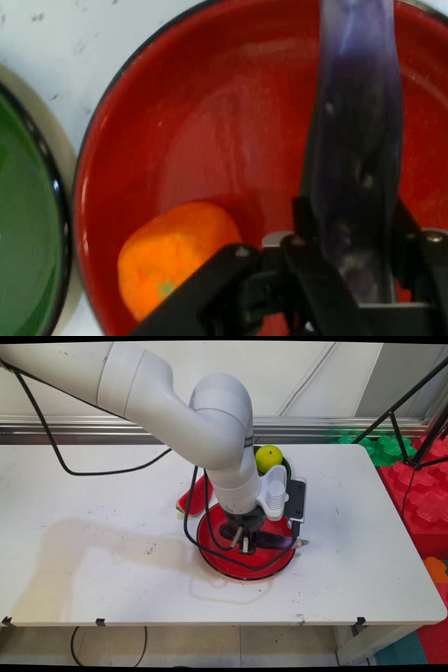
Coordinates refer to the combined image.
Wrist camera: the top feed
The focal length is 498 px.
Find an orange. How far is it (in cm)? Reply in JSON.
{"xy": [175, 255], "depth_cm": 24.4}
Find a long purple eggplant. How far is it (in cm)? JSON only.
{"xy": [354, 129], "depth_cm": 15.9}
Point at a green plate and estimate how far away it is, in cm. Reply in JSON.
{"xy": [16, 221], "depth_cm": 32.3}
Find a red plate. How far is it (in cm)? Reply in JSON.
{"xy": [206, 113], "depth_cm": 28.2}
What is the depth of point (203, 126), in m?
0.284
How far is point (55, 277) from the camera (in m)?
0.288
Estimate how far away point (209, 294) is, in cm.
11.5
